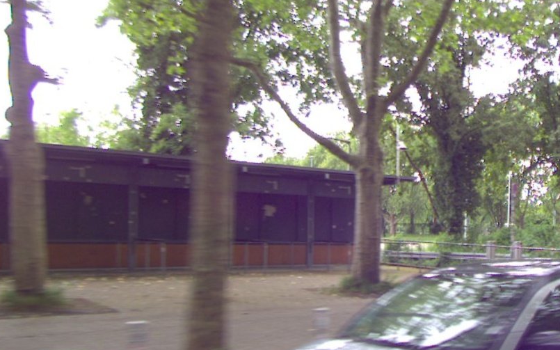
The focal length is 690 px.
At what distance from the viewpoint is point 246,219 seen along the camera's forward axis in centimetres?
2374

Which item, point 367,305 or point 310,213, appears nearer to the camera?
point 367,305

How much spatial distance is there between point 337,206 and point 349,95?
9769 mm

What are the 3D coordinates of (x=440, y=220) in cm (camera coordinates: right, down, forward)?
(901, 245, 3799)

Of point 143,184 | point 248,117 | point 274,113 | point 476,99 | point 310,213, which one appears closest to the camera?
point 143,184

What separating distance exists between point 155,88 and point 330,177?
366 inches

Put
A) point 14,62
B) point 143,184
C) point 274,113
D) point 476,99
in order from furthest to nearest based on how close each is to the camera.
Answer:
point 274,113
point 476,99
point 143,184
point 14,62

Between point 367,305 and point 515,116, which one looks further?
point 515,116

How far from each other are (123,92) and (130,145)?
12.7 feet

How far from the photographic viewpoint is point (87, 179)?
64.7 ft

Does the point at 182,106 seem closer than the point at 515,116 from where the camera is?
Yes

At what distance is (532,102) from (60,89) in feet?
89.2

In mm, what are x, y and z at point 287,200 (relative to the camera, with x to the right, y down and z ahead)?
(317, 882, 24689)

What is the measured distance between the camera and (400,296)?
186 inches

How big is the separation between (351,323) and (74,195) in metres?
17.4

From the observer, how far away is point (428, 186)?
127ft

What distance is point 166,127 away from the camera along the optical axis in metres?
27.7

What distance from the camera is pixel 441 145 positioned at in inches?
1453

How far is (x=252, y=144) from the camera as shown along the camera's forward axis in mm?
31517

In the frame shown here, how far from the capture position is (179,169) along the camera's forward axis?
21113mm

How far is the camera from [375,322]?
4702 millimetres

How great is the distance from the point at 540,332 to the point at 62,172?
16156mm

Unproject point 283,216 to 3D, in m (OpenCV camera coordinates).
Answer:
(0.16, 1.39, 24.55)
